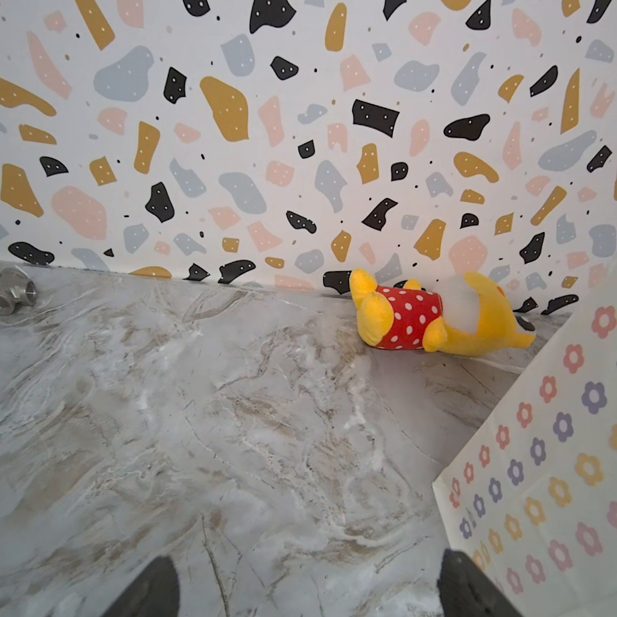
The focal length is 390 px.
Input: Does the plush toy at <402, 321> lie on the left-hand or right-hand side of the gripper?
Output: My answer: right.
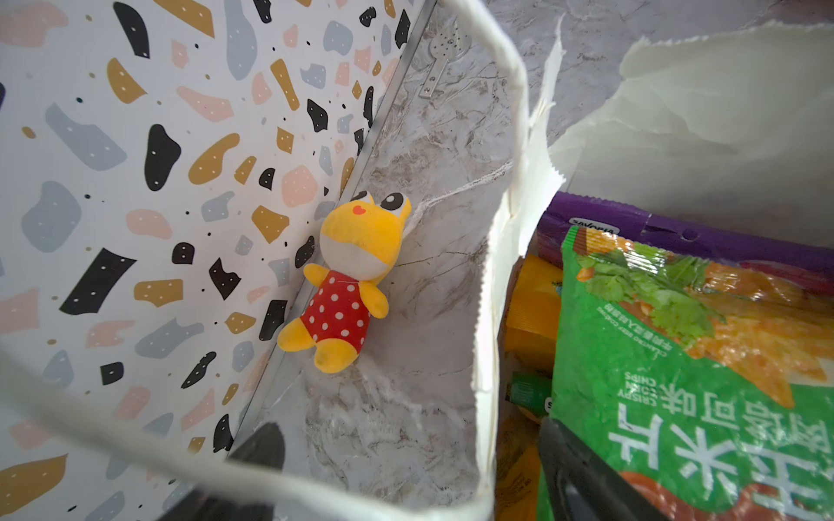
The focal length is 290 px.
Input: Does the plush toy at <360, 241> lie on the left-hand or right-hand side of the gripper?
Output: My answer: left.
